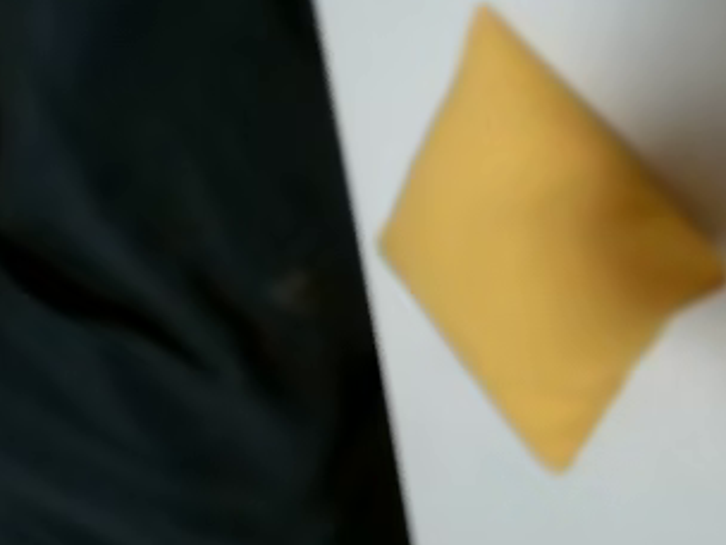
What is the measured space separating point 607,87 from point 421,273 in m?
0.093

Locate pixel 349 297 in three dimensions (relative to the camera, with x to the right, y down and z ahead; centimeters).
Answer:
(-0.7, 1.3, 45.3)

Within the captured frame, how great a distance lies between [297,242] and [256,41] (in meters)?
0.107

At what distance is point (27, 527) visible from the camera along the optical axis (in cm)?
63.4

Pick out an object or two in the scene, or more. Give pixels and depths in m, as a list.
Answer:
- bag (548, 237): 0.225 m

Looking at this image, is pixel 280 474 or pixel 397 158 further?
pixel 280 474

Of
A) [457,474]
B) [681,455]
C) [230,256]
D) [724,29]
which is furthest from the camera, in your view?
[230,256]

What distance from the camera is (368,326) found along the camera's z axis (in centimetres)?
46.3

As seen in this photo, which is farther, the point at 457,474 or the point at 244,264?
the point at 244,264

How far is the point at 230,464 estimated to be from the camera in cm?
52.8

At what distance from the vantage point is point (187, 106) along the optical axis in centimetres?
39.6

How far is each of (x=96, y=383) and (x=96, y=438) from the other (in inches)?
1.87

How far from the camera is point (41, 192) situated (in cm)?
43.8

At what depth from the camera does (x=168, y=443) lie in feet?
1.724

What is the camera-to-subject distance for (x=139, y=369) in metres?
0.494

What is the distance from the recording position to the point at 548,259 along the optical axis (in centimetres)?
22.8

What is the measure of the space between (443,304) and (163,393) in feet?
0.909

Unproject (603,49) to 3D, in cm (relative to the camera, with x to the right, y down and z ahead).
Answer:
(5.9, -5.5, 19.7)
